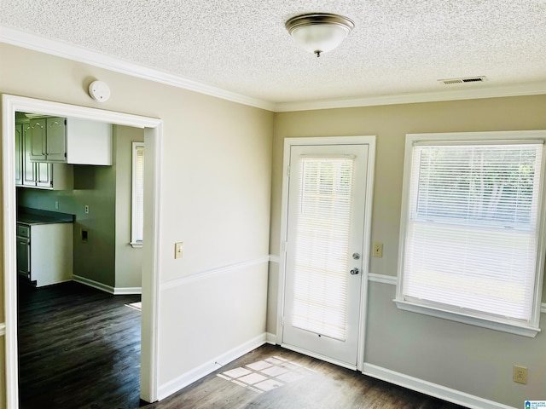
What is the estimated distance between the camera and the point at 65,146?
15.6 feet

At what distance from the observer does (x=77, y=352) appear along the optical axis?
3734mm

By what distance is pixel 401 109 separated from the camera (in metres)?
3.30

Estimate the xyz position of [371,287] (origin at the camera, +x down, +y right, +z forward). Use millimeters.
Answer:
(730, 865, 3492)

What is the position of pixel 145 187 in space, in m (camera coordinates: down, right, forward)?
(-0.13, -0.93, 2.92)

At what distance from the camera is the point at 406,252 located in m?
3.30

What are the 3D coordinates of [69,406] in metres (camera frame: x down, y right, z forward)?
(1.47, -1.48, 2.89)

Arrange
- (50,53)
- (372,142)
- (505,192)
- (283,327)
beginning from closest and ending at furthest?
(50,53), (505,192), (372,142), (283,327)

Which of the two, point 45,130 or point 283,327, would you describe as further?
point 45,130

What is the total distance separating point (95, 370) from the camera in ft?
11.2

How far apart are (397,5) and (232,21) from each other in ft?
2.35

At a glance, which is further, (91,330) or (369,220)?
(91,330)

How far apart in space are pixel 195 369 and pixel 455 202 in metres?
2.51

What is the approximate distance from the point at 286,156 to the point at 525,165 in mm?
1997

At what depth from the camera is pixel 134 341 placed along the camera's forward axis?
402cm

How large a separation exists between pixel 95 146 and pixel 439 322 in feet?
14.3

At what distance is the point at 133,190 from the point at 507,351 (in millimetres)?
4464

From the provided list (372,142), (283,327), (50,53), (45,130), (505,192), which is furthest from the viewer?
(45,130)

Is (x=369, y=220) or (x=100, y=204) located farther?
(x=100, y=204)

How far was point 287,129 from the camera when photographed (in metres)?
3.93

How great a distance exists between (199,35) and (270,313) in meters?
2.93

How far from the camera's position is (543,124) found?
2750 mm

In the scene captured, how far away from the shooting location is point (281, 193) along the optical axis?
13.1 feet
